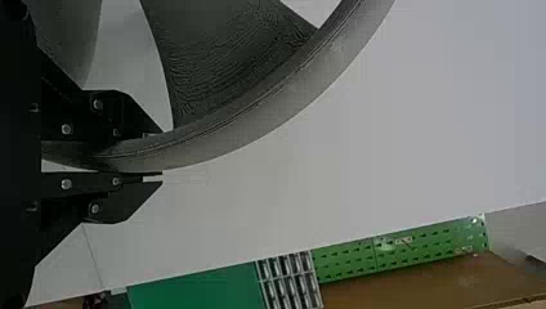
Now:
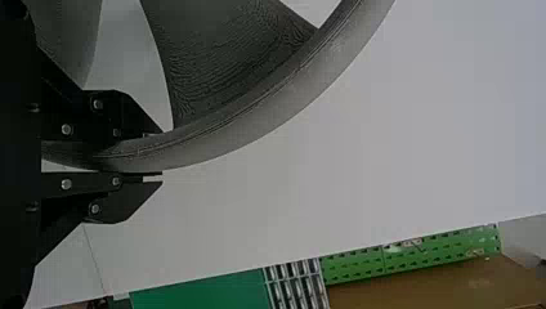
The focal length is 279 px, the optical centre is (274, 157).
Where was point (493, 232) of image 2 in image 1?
[481, 229]
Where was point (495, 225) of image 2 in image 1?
[482, 223]
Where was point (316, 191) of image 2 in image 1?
[306, 188]
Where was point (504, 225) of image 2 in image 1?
[492, 219]
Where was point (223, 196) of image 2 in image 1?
[218, 194]
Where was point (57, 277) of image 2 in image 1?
[56, 274]
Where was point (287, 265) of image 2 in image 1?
[281, 263]
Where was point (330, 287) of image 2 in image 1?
[323, 285]
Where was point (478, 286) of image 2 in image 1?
[466, 282]
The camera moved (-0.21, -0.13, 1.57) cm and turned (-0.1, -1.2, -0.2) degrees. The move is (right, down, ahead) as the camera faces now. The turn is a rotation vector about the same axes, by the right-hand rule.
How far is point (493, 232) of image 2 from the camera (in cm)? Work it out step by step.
Same point in image 1: (481, 229)
Lens distortion: small
Corrected for the turn = (481, 229) rotated by (0.1, 1.2, 0.2) degrees = (490, 230)
Disparity in x = 490 - 493 = -3 px, too small to triangulate
Estimated depth ≈ 118.7 cm
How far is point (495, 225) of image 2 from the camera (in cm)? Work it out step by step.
Same point in image 1: (482, 223)
Lens distortion: small
Corrected for the turn = (482, 223) rotated by (0.1, 1.2, 0.2) degrees = (491, 224)
Disparity in x = 491 - 495 = -4 px, too small to triangulate
Estimated depth ≈ 118.7 cm
